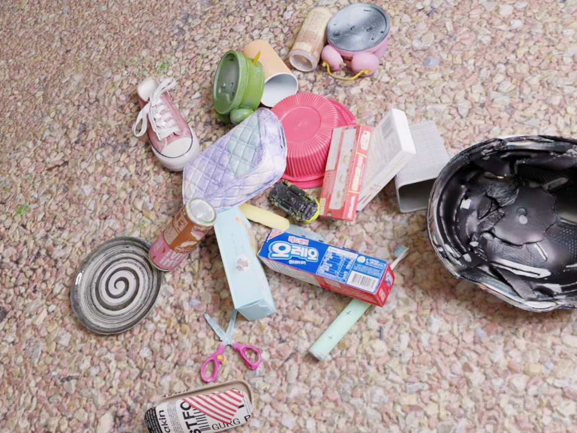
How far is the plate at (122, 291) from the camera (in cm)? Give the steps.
Edge pixels: (117, 237), (117, 333)
True size ≈ 16.9 cm
Size in the image = 333 - 237 = 96 px
Focal length ≈ 550 px
Distance from the camera = focal length × true size / size in the image = 550 × 16.9 / 96 = 96.8 cm
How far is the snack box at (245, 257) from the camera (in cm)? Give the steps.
Edge pixels: (225, 209), (258, 318)
True size ≈ 18.5 cm
Size in the image = √((258 - 225)² + (318 - 209)²) = 114 px
Distance from the camera = focal length × true size / size in the image = 550 × 18.5 / 114 = 89.3 cm
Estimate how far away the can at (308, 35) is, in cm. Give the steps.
Edge pixels: (326, 8), (298, 70)
True size ≈ 13.1 cm
Size in the image = √((326 - 298)² + (70 - 8)²) = 68 px
Distance from the camera = focal length × true size / size in the image = 550 × 13.1 / 68 = 106.0 cm
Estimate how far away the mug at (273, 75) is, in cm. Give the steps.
Edge pixels: (254, 40), (277, 103)
True size ≈ 12.9 cm
Size in the image = √((277 - 254)² + (103 - 40)²) = 67 px
Distance from the camera = focal length × true size / size in the image = 550 × 12.9 / 67 = 105.9 cm
